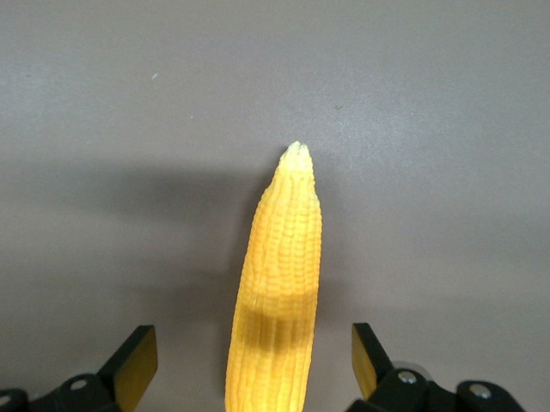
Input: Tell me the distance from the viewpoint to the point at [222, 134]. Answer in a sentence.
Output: The z-distance from the camera to the point at [222, 134] is 208 mm.
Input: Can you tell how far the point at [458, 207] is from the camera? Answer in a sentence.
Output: The distance between the lens and the point at [458, 207] is 210 mm.
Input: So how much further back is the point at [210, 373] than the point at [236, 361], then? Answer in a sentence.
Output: The camera's distance to the point at [210, 373] is greater than its distance to the point at [236, 361] by 46 mm.
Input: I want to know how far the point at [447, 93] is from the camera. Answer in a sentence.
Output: Measured from the camera, the point at [447, 93] is 201 mm away.
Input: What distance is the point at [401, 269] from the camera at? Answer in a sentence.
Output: Measured from the camera, the point at [401, 269] is 217 mm away.
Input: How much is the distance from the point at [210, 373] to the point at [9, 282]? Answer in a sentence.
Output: The distance from the point at [210, 373] to the point at [9, 282] is 150 mm.
